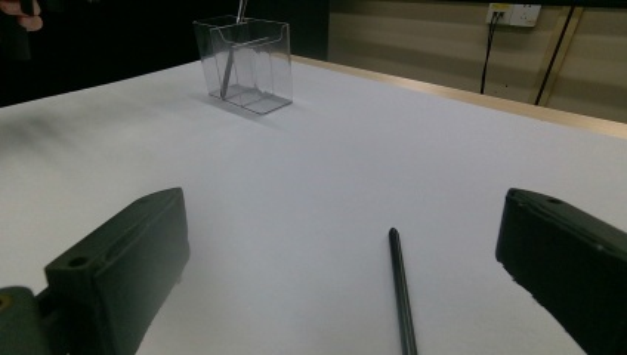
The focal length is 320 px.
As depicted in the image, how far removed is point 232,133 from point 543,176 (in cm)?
31.2

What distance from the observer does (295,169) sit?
304 millimetres

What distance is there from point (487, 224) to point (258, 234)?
167mm

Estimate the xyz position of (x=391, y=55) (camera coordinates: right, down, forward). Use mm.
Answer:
(386, -597, 1577)

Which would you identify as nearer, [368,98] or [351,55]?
[368,98]

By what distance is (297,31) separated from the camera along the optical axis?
4.310 feet

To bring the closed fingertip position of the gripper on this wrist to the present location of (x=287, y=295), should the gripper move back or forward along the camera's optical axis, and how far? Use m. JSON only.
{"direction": "forward", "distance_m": 0.079}

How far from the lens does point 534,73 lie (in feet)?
4.08

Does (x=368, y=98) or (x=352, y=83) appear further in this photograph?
(x=352, y=83)

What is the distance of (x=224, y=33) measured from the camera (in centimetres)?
40.3

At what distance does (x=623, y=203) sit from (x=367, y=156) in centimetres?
20.2

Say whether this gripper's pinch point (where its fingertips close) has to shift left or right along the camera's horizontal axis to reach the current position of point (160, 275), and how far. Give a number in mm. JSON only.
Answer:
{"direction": "left", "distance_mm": 44}

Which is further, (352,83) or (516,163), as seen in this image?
(352,83)

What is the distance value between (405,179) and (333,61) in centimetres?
165.3

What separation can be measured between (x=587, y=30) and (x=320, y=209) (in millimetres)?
1375

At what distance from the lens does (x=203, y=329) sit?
17.5cm

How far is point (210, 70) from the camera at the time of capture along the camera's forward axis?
44.0 cm

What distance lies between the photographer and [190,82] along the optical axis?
1.748 feet

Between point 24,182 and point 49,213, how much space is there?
0.07m

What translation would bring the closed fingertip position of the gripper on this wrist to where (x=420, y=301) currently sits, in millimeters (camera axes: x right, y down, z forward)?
(53, 65, 71)

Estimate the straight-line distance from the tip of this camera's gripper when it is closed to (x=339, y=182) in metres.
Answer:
0.17

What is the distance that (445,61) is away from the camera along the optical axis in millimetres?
1428

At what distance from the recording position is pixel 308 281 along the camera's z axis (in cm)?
19.9

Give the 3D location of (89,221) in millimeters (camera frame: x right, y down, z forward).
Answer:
(-178, 35, 254)

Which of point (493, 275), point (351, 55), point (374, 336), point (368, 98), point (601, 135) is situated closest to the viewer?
point (374, 336)

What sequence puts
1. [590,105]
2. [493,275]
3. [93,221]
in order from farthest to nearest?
[590,105]
[93,221]
[493,275]

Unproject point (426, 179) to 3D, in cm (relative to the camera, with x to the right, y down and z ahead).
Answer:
(10.0, 0.3, 28.2)
